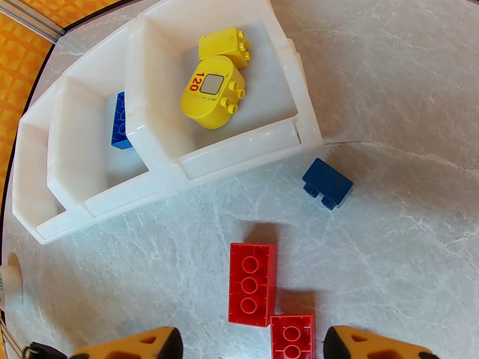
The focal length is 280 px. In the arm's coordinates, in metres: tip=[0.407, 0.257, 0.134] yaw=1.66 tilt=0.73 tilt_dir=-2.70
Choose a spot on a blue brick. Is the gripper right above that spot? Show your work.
Blue brick: pixel (327, 186)
Going straight down, the gripper lands at: (297, 285)
Gap right in the picture ≈ 0.027 m
Gap up in the picture ≈ 0.071 m
Picture right, in the arm's axes = (cos(yaw), sin(yaw)) = (cos(1.66), sin(1.66)) = (-0.089, 0.996)
Picture up, in the arm's axes = (-sin(yaw), cos(yaw)) = (-0.996, -0.089)
Move = gap right * picture right + gap up * picture up = 0.027 * (-0.089, 0.996) + 0.071 * (-0.996, -0.089) = (-0.073, 0.021) m
Target = tip + move = (0.407, 0.257) + (-0.073, 0.021) = (0.334, 0.278) m
Distance to move = sqrt((-0.073)^2 + 0.021^2) = 0.076 m
Lined up (within 0.02 m)? 0.076 >= 0.02, so no
